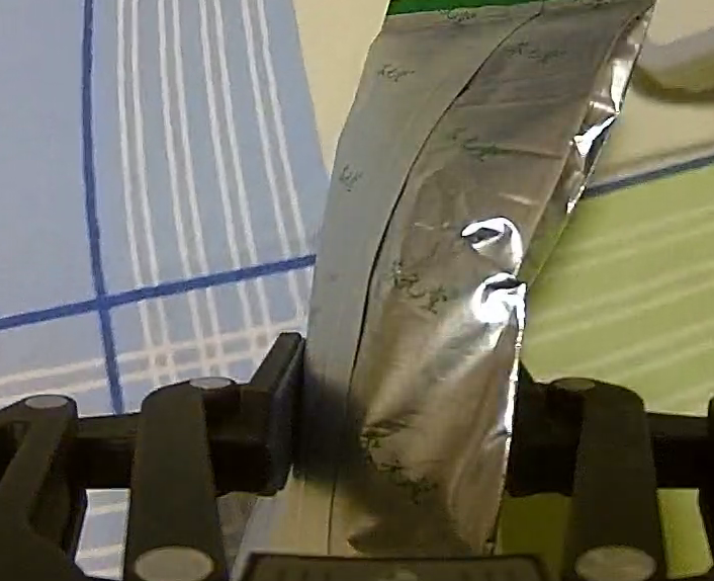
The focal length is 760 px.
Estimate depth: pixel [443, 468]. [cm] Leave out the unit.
11.7
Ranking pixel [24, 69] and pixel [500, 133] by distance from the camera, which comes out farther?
pixel [24, 69]
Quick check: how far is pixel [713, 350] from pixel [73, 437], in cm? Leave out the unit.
18.5
